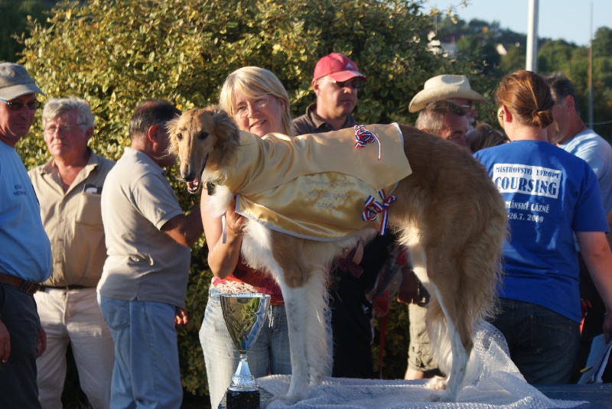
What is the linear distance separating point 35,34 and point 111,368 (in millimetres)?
3659

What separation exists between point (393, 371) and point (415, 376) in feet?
4.03

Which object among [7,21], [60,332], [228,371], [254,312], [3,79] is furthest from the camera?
[7,21]

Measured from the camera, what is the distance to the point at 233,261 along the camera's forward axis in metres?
3.67

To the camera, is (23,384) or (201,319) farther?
(201,319)

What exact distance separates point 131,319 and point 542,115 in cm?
284

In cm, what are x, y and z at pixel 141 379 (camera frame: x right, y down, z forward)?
(-106, 114, 493)

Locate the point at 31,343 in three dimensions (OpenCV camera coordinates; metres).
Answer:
(-1.53, 0.78, 4.24)

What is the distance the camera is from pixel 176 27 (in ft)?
20.9

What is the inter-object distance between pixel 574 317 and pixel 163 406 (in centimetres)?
263

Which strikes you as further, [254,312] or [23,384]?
[23,384]

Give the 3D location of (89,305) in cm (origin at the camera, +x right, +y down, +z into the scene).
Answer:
(-161, 75, 568)

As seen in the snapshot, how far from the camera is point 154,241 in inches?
199

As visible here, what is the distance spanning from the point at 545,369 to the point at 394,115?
2959 mm

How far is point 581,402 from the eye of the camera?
3295 millimetres

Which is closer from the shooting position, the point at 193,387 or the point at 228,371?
the point at 228,371

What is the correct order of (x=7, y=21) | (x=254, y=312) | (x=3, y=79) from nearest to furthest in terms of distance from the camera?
(x=254, y=312)
(x=3, y=79)
(x=7, y=21)

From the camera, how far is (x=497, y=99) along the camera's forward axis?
13.9 ft

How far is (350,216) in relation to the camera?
358 centimetres

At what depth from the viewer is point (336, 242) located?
3652 millimetres

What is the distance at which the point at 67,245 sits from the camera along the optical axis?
568 centimetres

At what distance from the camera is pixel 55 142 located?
19.4ft

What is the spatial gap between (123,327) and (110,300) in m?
0.20
